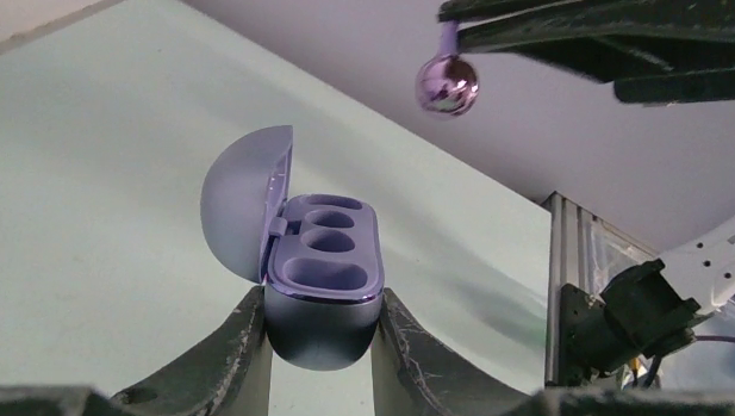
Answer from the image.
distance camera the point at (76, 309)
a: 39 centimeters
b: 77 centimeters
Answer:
a
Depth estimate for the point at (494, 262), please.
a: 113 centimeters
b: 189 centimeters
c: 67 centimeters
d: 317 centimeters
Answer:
c
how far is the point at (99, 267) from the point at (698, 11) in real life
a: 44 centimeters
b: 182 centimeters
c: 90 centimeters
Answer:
a
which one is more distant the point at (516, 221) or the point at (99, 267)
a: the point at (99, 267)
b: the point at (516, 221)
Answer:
b
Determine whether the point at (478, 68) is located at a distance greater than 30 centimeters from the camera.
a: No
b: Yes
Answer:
b
